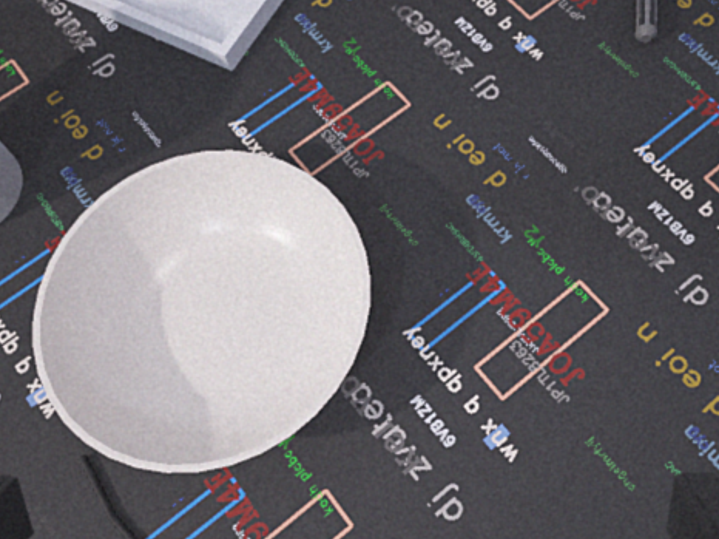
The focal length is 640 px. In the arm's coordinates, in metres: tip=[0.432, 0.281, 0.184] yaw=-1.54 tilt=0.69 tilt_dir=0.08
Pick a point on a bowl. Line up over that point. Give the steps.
Bowl: pixel (201, 311)
Spot straight below the gripper: (434, 513)
Error right in the image: about -0.116 m
Error up in the image: about 0.097 m
Image right, in the arm's axes = (cos(yaw), sin(yaw)) = (cos(-1.54), sin(-1.54)) = (0.031, -1.000)
Image up, in the arm's axes = (-sin(yaw), cos(yaw)) = (1.000, 0.031)
Move = error right * image right + error up * image up = -0.116 * (0.031, -1.000) + 0.097 * (1.000, 0.031) = (0.093, 0.119) m
New position = tip + move = (0.432, 0.281) + (0.093, 0.119) = (0.525, 0.400) m
Distance to move = sqrt(0.093^2 + 0.119^2) = 0.151 m
Lined up already (within 0.02 m)? 0.151 >= 0.02, so no
